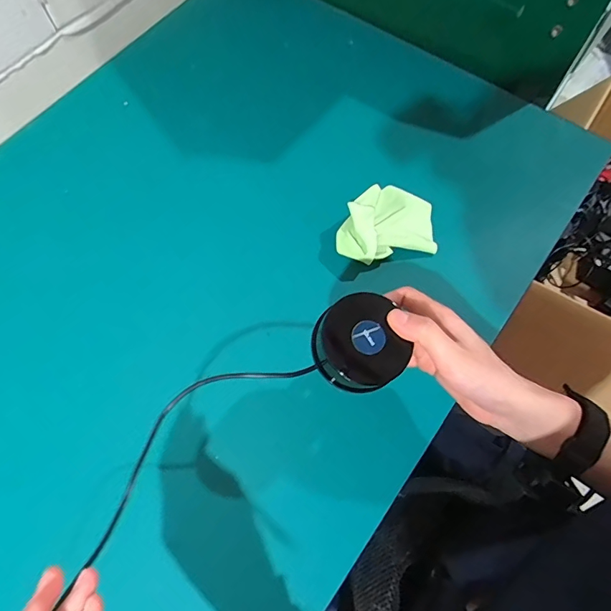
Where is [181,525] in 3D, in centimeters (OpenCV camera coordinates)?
(-10.7, 19.0, 38.0)

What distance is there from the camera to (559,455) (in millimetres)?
326

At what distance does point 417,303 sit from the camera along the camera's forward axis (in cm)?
35.5

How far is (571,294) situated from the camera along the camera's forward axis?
0.92 meters

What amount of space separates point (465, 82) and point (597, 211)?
1.755 ft

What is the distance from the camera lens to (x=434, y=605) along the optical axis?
1.111 ft

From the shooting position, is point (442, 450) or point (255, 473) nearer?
point (255, 473)

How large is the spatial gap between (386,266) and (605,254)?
25.91 inches

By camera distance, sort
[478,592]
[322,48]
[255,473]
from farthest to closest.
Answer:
[322,48] → [255,473] → [478,592]

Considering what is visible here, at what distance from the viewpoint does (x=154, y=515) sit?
38.3 centimetres

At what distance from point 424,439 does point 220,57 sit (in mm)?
543

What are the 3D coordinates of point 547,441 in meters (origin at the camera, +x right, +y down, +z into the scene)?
(0.180, 0.101, 0.329)

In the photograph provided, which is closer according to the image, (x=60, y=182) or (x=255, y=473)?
(x=255, y=473)

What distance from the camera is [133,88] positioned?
58.2 centimetres

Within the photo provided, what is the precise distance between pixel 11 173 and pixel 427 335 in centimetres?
52.5

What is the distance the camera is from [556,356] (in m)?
0.69

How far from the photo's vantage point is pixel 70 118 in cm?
56.0

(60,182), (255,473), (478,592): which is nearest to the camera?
(478,592)

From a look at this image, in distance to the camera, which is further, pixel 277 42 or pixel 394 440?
pixel 277 42

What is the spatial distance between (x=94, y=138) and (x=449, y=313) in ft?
1.59

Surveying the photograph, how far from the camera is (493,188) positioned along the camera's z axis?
1.684ft

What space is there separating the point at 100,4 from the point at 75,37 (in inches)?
2.08

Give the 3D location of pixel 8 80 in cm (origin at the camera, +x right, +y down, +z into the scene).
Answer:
(-34.4, -26.0, 51.0)
